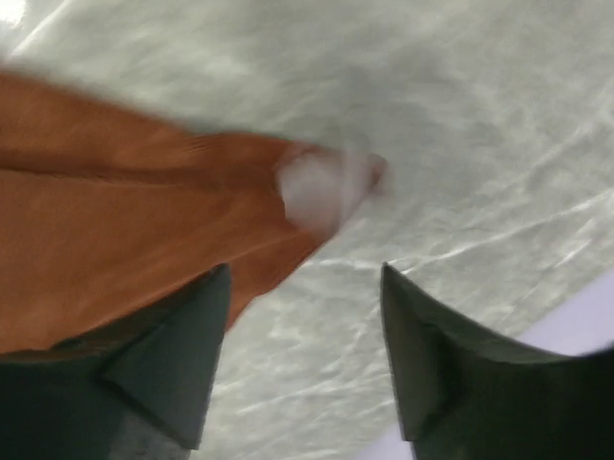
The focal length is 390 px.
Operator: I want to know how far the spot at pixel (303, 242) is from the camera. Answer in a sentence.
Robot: Its depth is about 8.7 in.
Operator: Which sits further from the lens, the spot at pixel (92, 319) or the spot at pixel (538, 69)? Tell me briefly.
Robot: The spot at pixel (92, 319).
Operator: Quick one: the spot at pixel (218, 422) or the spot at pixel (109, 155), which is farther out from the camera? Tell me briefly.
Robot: Looks like the spot at pixel (218, 422).
